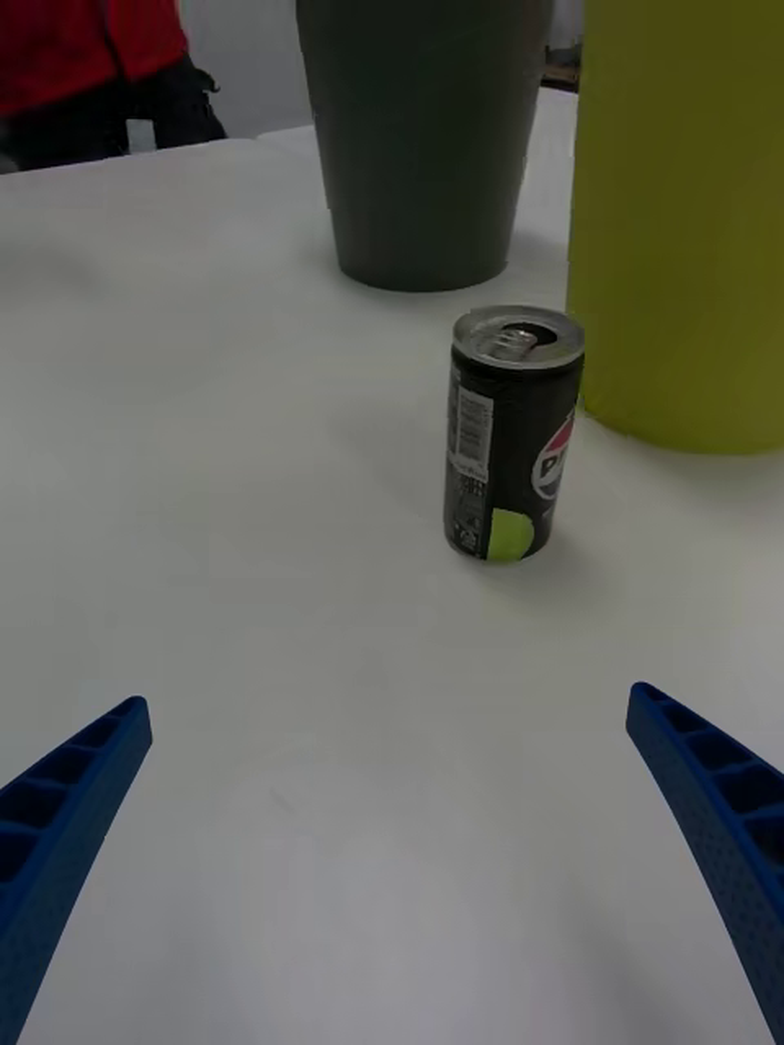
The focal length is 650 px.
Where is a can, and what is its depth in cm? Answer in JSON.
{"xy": [512, 438], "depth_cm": 24.9}
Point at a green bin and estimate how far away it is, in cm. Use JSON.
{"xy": [688, 214], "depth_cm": 28.4}
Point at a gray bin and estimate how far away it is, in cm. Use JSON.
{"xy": [423, 147], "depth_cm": 45.6}
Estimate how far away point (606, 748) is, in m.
0.224
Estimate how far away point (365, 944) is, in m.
0.174
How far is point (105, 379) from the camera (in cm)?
41.6
